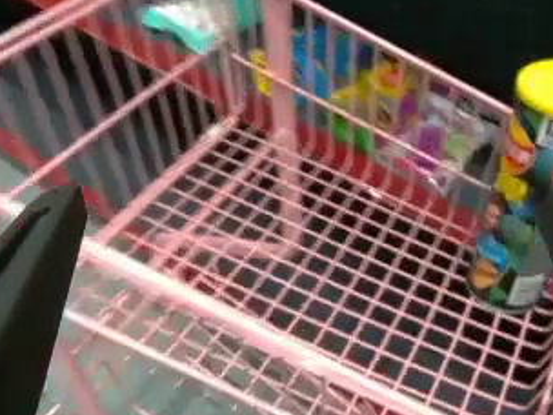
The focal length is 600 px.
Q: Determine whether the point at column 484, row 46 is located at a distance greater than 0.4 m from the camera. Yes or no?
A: yes
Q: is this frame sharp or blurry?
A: A bit blurry
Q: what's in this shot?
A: A pink wire basket, mostly empty, with a colorful can with a yellow lid at the right and colorful packages behind the wires.
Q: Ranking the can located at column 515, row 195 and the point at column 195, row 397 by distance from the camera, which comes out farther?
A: My answer is the point at column 195, row 397.
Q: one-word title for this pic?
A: Basket
